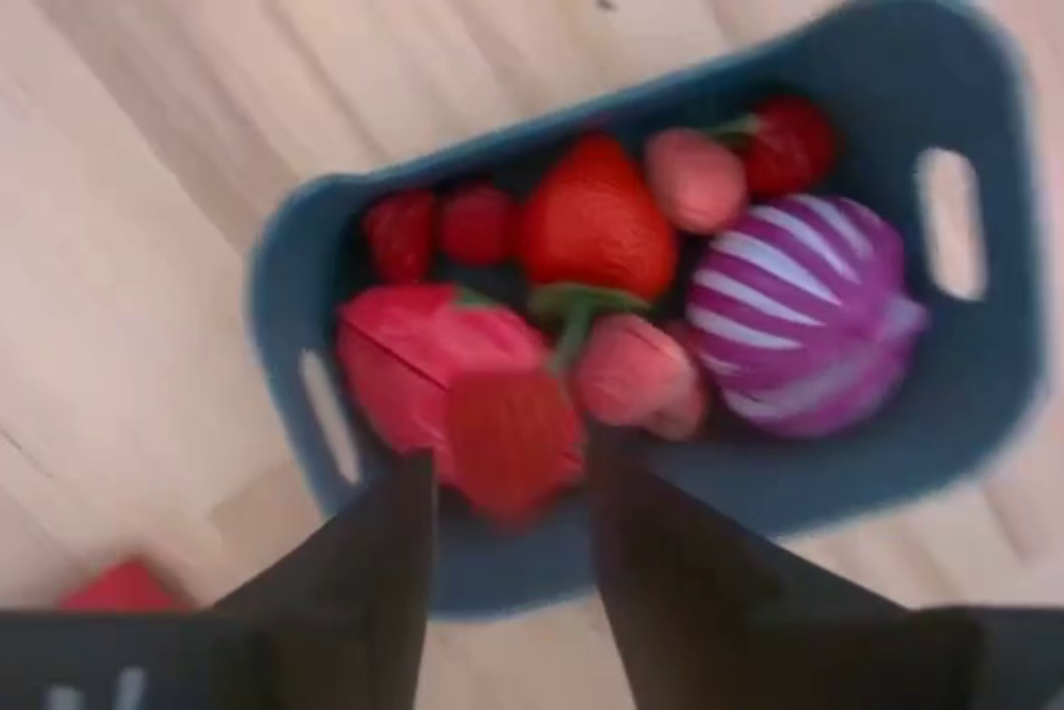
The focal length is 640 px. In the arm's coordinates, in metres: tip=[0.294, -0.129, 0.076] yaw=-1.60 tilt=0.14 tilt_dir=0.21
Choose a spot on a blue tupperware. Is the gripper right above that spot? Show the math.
Blue tupperware: at (903, 62)
Going straight down, the gripper lands at: (509, 403)
Error right in the image ≈ 0.078 m
Error up in the image ≈ 0.072 m
Image right, in the arm's axes = (cos(yaw), sin(yaw)) = (cos(-1.60), sin(-1.60)) = (-0.029, -1.000)
Image up, in the arm's axes = (-sin(yaw), cos(yaw)) = (1.000, -0.029)
Move = error right · image right + error up · image up = 0.078 · (-0.029, -1.000) + 0.072 · (1.000, -0.029) = (0.070, -0.080) m
Target = tip + move = (0.294, -0.129) + (0.070, -0.080) = (0.364, -0.209) m
Length of the move = √(0.070² + (-0.080)²) = 0.106 m
Lined up (within 0.02 m)? 0.106 ≥ 0.02, so no
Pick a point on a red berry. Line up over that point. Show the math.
Red berry: at (399, 223)
Going straight down, the gripper lands at: (509, 403)
Error right in the image ≈ -0.028 m
Error up in the image ≈ 0.040 m
Image right, in the arm's axes = (cos(yaw), sin(yaw)) = (cos(-1.60), sin(-1.60)) = (-0.029, -1.000)
Image up, in the arm's axes = (-sin(yaw), cos(yaw)) = (1.000, -0.029)
Move = error right · image right + error up · image up = -0.028 · (-0.029, -1.000) + 0.040 · (1.000, -0.029) = (0.041, 0.027) m
Target = tip + move = (0.294, -0.129) + (0.041, 0.027) = (0.335, -0.102) m
Length of the move = √(0.041² + 0.027²) = 0.049 m
Lined up before the move (within 0.02 m)? 0.049 ≥ 0.02, so no
